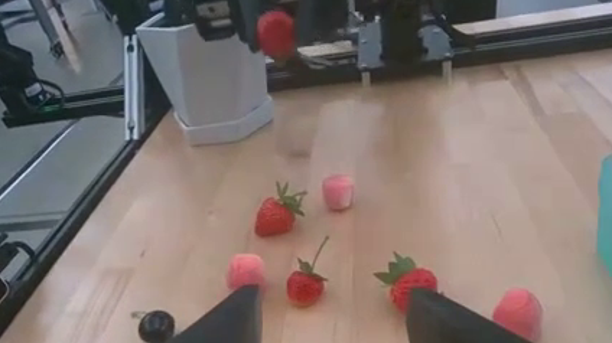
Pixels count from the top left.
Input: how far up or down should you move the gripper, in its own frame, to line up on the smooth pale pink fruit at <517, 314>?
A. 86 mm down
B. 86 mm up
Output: A
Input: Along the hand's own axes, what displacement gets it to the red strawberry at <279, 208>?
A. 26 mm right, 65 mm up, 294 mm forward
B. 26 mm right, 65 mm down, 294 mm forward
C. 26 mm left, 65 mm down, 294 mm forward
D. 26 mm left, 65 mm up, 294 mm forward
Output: C
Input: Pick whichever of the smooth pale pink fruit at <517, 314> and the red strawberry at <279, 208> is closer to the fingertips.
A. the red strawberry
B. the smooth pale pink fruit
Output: B
